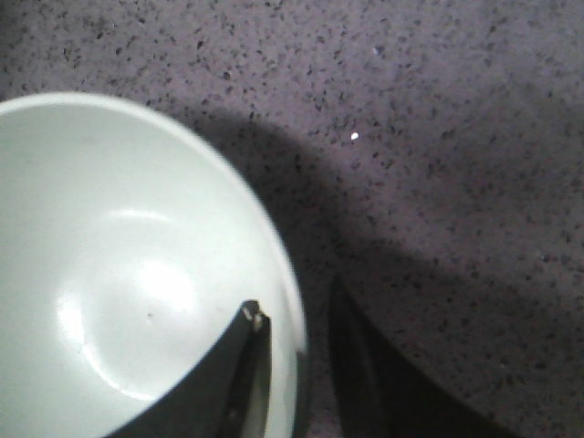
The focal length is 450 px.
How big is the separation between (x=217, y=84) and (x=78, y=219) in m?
0.069

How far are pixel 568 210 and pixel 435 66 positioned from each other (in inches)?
2.53

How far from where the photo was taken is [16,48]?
0.181 m

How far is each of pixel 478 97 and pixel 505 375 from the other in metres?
0.092

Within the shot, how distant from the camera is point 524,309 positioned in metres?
0.147

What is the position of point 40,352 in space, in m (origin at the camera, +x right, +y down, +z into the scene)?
(-0.087, 0.050, 0.158)

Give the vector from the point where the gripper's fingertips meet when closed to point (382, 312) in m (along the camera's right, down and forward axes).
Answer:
(0.029, 0.004, 0.037)

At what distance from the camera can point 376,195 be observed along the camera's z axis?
0.512 feet

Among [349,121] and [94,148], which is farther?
[349,121]

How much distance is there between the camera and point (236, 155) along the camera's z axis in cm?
16.5

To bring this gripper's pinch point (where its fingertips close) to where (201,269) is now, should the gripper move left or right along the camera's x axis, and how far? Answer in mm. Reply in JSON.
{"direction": "left", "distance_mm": 33}

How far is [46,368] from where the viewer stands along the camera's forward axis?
158 mm

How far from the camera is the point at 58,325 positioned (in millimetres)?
161

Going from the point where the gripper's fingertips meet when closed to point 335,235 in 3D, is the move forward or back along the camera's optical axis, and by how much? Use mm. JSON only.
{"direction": "forward", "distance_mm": 41}

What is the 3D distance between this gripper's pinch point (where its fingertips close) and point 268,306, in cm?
1.5

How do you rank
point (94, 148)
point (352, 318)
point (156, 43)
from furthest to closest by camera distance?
point (156, 43) → point (94, 148) → point (352, 318)

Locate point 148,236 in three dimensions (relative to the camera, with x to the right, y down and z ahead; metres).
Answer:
(-0.050, 0.010, 0.158)

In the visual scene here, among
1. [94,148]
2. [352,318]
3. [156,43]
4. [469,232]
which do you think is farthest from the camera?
[156,43]

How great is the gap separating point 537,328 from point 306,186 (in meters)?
0.088

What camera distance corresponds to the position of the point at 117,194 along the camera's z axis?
150 millimetres

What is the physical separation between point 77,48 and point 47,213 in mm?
70

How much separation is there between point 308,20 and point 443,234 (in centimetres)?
9.0

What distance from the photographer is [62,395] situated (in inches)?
6.21

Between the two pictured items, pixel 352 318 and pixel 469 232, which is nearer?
pixel 352 318

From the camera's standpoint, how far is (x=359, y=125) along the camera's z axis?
0.159m

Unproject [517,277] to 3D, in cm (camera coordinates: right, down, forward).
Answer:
(7.4, 2.3, 14.7)

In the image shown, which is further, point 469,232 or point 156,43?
point 156,43
